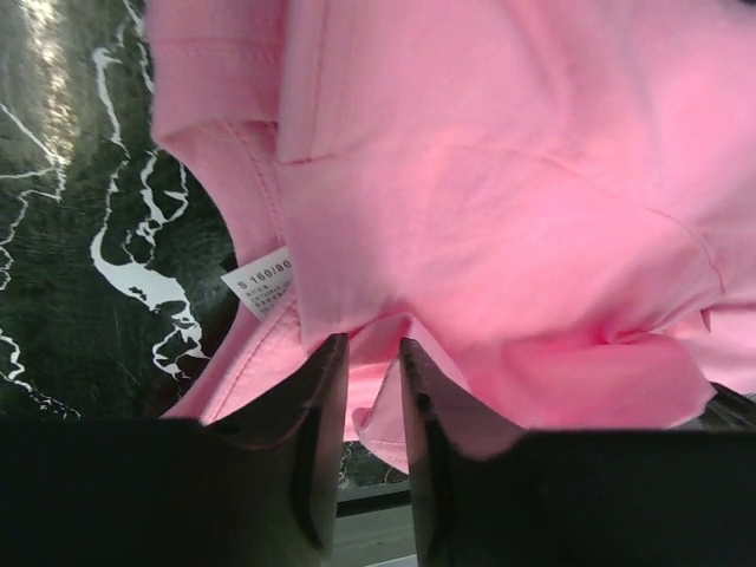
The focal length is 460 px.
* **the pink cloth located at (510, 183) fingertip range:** 7cm.
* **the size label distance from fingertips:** 4cm.
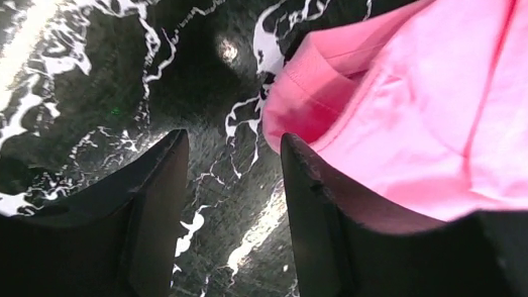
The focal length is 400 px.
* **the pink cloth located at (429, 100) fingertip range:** 12cm.
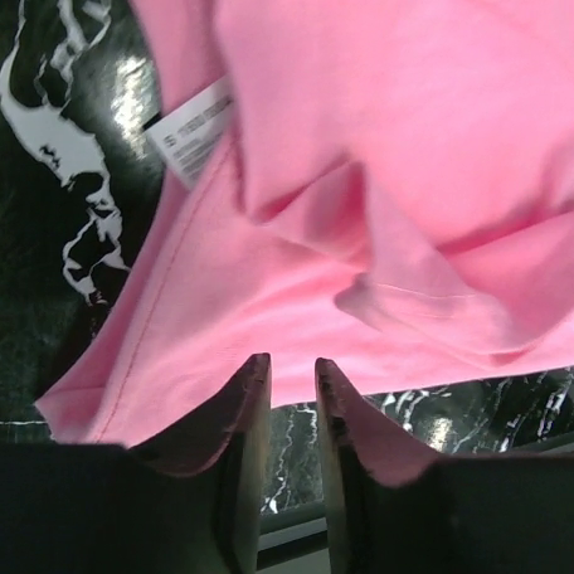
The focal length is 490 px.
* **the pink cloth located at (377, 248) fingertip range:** 4cm.
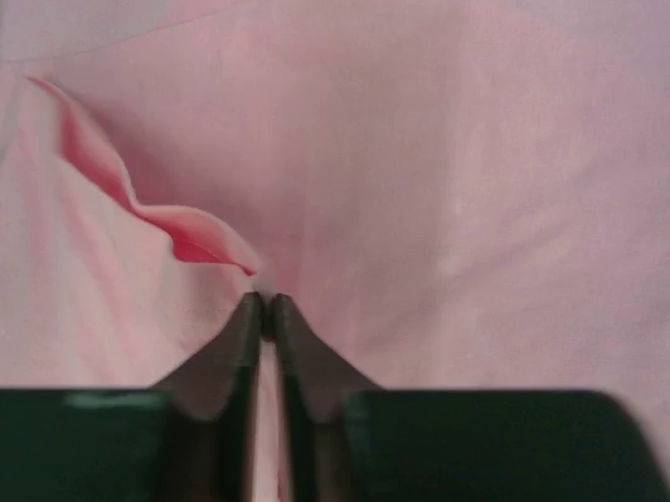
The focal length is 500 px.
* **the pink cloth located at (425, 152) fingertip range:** 10cm.
